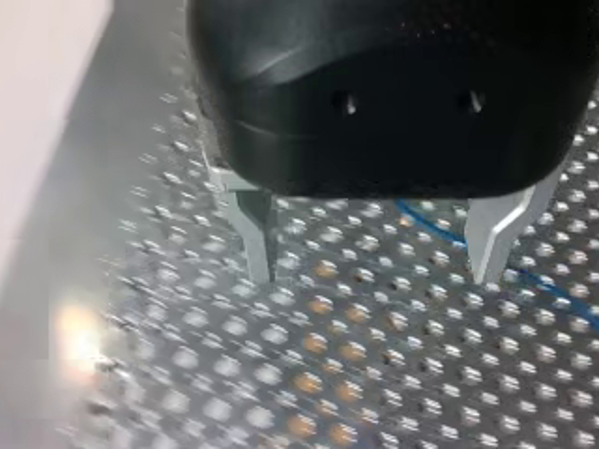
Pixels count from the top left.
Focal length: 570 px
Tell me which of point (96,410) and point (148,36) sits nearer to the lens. point (96,410)
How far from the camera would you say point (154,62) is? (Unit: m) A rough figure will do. 0.34
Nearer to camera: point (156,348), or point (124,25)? point (156,348)
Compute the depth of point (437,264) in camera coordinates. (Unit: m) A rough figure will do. 0.31
